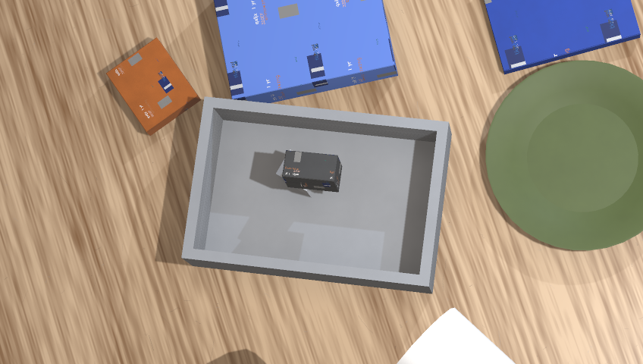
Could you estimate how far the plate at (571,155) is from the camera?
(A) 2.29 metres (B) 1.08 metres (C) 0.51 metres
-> A
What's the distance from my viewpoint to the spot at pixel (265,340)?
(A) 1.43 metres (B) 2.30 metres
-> B
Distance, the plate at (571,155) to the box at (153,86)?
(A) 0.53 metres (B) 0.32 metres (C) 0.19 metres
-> A
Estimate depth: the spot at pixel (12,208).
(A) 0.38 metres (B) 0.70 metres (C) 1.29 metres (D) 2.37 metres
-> D
